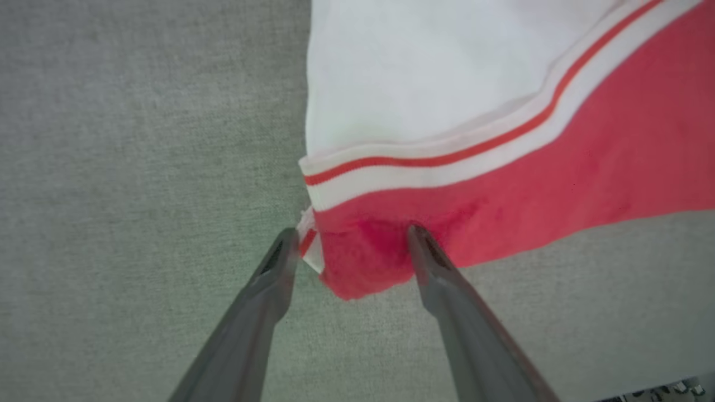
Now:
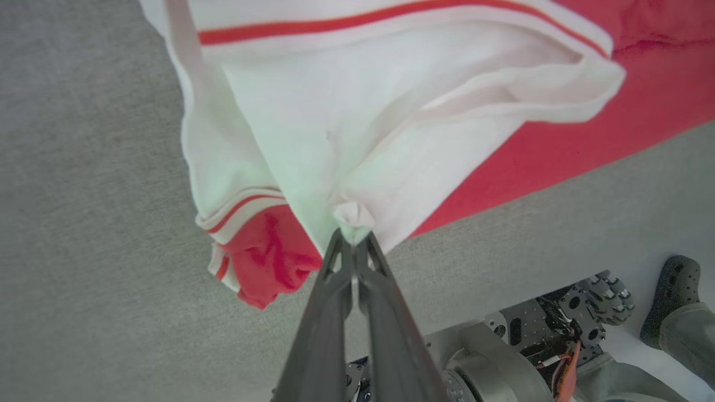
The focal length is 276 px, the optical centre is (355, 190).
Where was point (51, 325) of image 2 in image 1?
[146, 349]
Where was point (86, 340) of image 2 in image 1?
[178, 370]
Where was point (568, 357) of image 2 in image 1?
out of view
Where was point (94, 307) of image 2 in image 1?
[197, 338]
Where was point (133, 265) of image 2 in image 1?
hidden
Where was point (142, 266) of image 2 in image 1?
hidden
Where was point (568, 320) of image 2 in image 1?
out of view
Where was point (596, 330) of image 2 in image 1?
out of view
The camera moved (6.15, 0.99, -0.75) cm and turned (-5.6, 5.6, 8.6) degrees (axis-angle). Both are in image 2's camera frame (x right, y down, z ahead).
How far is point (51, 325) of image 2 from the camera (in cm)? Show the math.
Same point in image 1: (146, 349)
Lens distortion: too large to triangulate
Depth ≈ 14.7 cm
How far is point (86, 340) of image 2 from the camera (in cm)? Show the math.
Same point in image 1: (178, 370)
Lens distortion: too large to triangulate
Depth ≈ 15.2 cm
